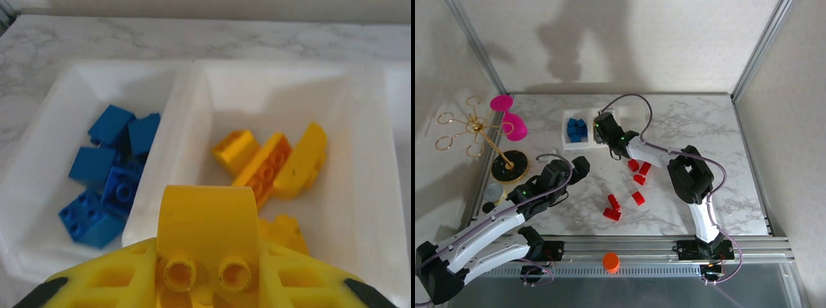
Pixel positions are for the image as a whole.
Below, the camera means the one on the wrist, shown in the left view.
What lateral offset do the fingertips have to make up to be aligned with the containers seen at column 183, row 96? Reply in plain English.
For the containers seen at column 183, row 96: 1.8 cm to the left.
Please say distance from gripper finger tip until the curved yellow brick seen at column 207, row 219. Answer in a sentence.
The gap is 2.1 cm.
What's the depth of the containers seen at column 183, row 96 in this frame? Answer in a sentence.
I'd say 18.2 cm.
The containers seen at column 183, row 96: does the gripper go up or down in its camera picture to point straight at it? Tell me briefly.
Direction: up.
